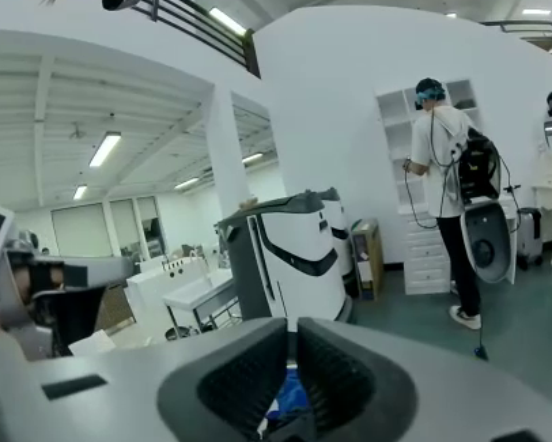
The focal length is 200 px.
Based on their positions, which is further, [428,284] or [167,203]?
[167,203]

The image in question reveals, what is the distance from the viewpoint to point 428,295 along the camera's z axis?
1.471 meters

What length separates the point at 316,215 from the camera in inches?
50.00

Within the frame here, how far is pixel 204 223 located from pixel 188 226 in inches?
20.65

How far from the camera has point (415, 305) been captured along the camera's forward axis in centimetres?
142.1

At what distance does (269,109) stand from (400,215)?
219.6 cm

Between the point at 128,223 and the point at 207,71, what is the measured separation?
5.414 m

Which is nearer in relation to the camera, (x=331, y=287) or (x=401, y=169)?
(x=331, y=287)

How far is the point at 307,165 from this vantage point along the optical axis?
250.2cm

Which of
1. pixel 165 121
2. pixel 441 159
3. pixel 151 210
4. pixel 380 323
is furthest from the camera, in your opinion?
pixel 151 210

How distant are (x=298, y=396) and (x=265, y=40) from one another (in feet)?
12.198

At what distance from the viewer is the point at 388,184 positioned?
6.616 feet

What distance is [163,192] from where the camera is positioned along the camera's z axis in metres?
5.915

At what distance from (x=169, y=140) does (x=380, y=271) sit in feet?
11.636

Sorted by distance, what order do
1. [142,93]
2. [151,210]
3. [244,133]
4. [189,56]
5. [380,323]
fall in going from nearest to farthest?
[380,323], [189,56], [142,93], [244,133], [151,210]

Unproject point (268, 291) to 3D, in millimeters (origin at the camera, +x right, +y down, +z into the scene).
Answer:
(-50, 449, 1267)

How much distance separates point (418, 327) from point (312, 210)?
115.0 centimetres

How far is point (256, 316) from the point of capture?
1370mm

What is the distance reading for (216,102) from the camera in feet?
6.079

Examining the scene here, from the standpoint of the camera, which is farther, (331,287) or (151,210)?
(151,210)

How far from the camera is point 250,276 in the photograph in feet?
4.392

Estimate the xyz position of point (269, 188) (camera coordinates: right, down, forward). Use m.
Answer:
(-0.162, -0.849, 5.292)

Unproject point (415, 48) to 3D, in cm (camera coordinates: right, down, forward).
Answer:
(148.7, -188.9, 153.2)
